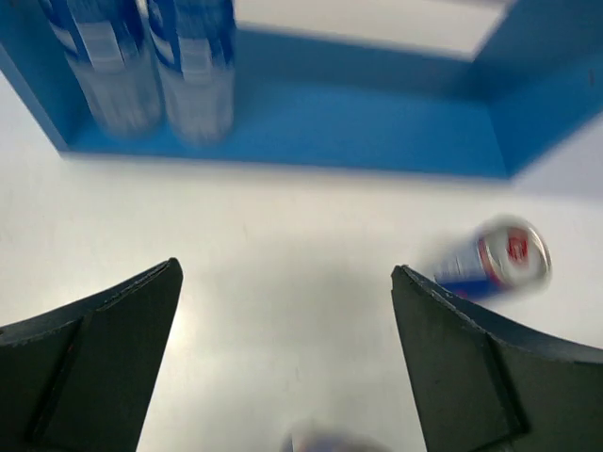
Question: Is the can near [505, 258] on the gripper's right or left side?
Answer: right

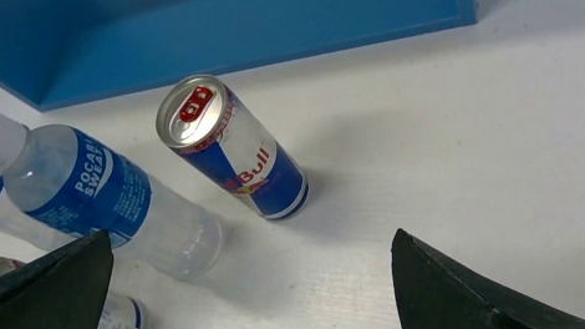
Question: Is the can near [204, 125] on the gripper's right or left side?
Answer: left

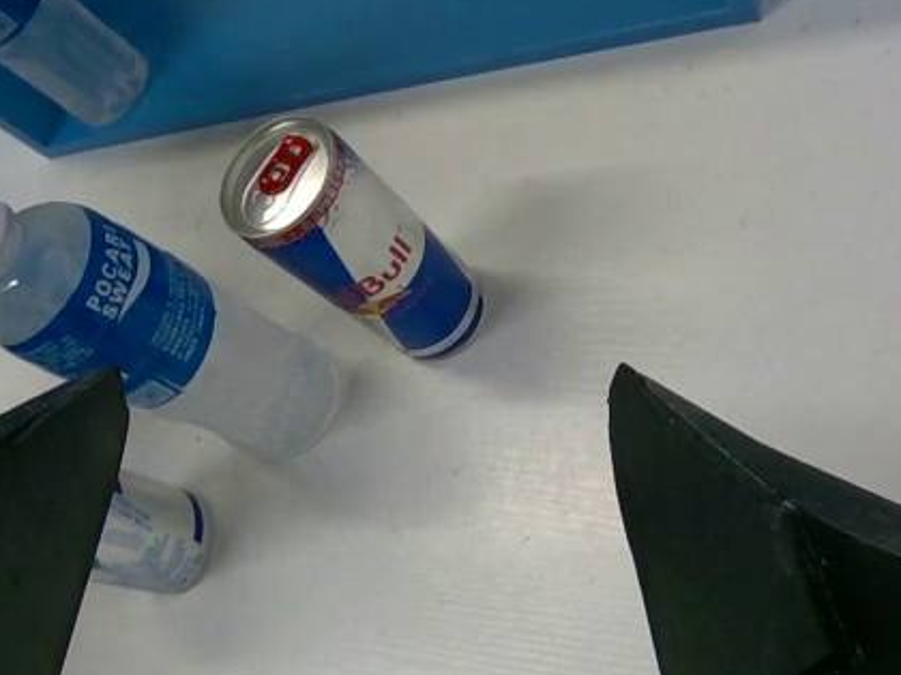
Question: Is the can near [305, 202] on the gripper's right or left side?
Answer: left

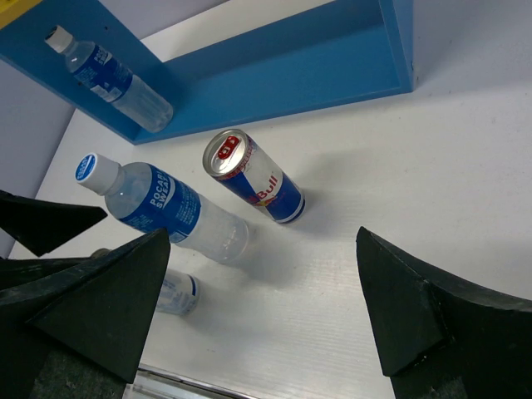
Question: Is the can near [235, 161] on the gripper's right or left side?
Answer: left

